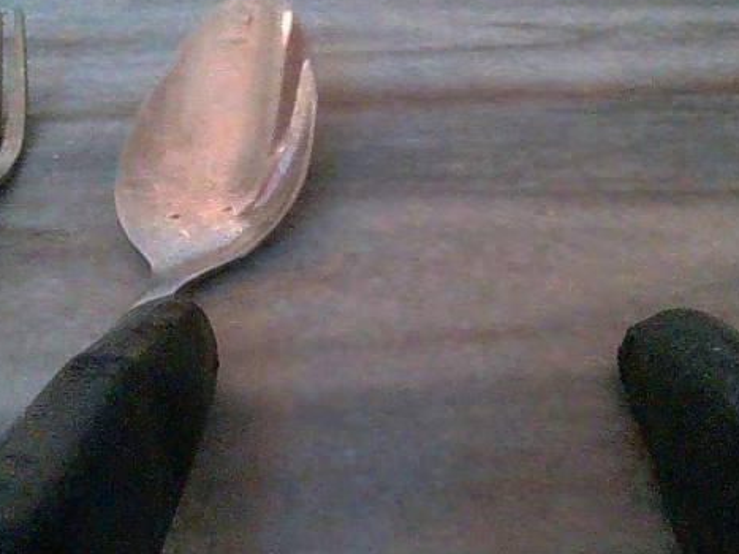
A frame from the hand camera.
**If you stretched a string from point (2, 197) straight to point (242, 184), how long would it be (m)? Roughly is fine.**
Best guess: 0.06 meters.

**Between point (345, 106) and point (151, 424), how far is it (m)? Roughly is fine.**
Roughly 0.10 meters in a straight line.

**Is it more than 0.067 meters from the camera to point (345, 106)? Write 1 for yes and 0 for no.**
1

